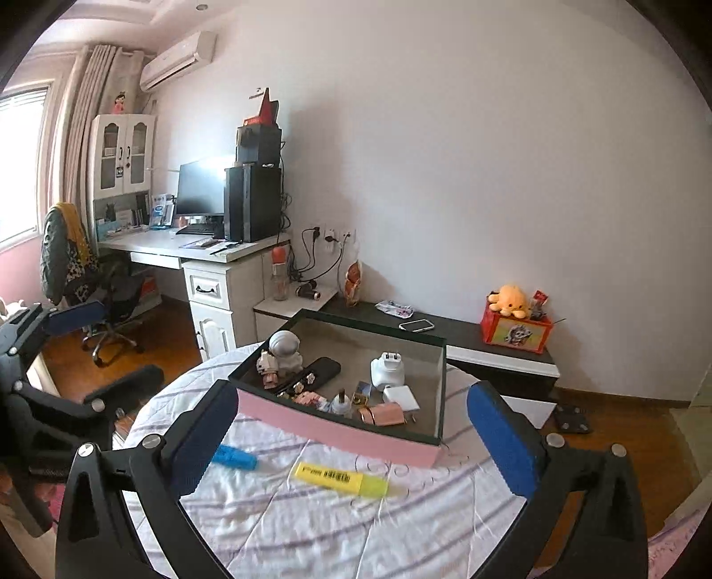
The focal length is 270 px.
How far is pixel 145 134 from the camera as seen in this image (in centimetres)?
147.7

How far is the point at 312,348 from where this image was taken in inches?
19.82

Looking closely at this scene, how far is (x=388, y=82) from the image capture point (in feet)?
3.42

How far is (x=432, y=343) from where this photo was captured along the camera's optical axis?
47.5 centimetres

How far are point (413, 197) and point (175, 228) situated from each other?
164.5cm

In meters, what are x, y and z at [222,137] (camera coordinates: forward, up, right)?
(1.405, 1.088, -0.830)

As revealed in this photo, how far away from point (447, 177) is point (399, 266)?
20.22 inches

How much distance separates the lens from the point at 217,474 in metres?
0.25

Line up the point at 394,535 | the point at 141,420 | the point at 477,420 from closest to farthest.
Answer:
the point at 477,420 → the point at 394,535 → the point at 141,420

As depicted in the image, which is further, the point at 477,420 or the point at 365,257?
the point at 365,257

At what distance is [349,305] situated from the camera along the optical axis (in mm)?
1428

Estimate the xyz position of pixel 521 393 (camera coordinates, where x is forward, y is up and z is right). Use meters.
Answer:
(1.015, -0.394, 0.768)

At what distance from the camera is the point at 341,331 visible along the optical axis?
20.49 inches

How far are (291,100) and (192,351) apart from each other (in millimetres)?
1658

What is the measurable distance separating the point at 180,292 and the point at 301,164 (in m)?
1.52

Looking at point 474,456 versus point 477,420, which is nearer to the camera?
point 477,420

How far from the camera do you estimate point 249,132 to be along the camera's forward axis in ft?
3.47

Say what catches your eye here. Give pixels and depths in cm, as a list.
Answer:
- yellow highlighter (341, 479): 25.7 cm
